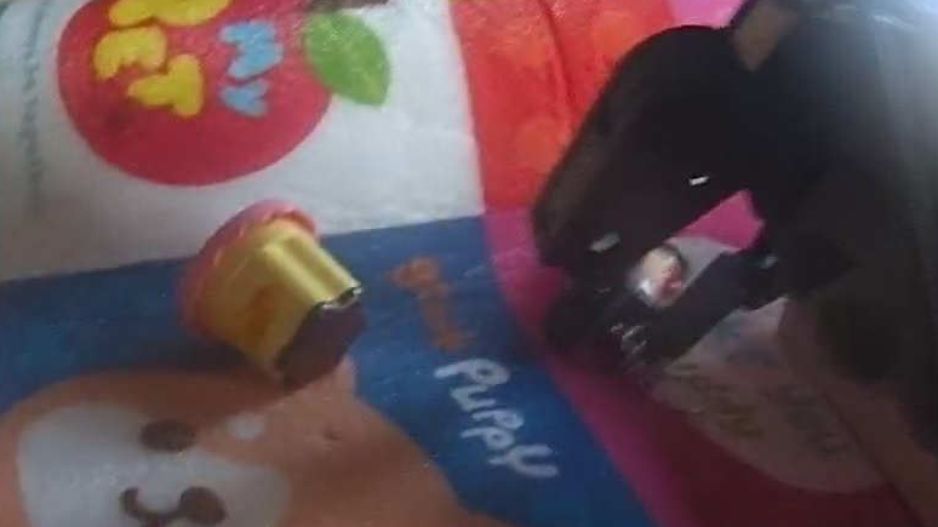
Q1. Relative to the toy cupcake, is steering to the left a move away from or toward it?
A1. toward

Q2. To drop the toy cupcake out of the shot soonest, which way should the camera pan, right or left?
A2. right

